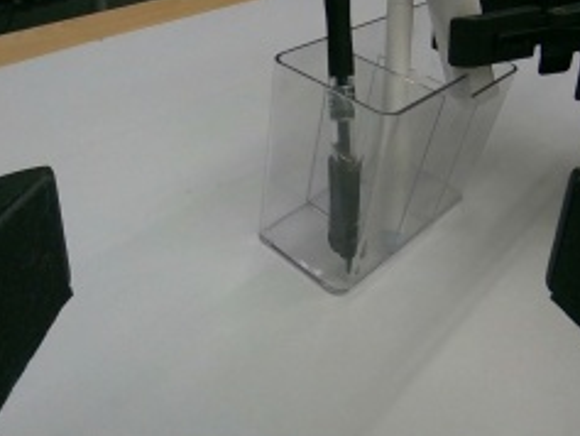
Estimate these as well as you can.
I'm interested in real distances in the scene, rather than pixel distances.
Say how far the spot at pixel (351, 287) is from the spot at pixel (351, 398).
Approx. 58 mm.

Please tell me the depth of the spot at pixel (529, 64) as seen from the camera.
Approx. 501 mm.

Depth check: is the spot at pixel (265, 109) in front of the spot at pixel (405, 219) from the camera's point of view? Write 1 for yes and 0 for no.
0

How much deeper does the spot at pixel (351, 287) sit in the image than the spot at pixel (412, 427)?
Approx. 48 mm.

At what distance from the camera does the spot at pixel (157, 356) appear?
Approx. 227 mm.

